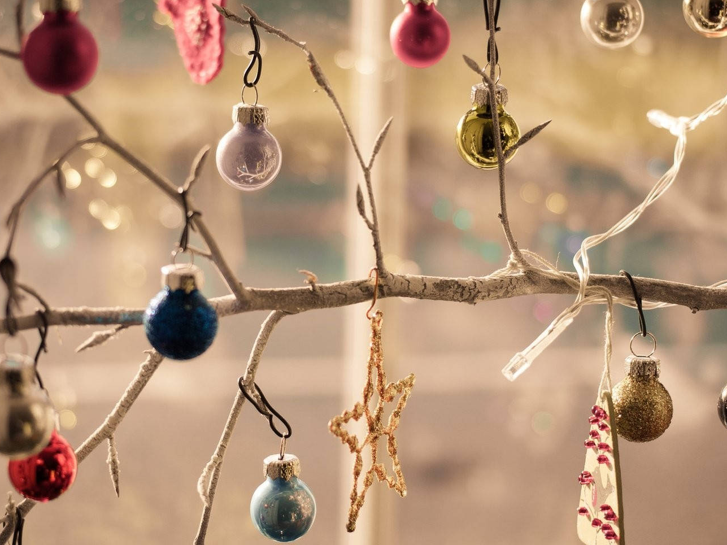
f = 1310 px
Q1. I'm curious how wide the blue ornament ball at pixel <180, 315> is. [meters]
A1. Close to 0.023 meters.

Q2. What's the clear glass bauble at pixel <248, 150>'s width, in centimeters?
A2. 2.4 centimeters wide.

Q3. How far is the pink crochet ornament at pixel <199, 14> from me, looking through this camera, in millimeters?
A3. Roughly 485 millimeters.

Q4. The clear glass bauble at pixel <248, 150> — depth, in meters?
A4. It's 0.491 meters away.

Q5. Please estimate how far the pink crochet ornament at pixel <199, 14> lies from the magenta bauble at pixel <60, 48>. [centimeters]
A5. Estimated: 8.9 centimeters.

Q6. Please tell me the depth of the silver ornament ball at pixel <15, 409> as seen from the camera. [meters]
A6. Somewhere near 0.406 meters.

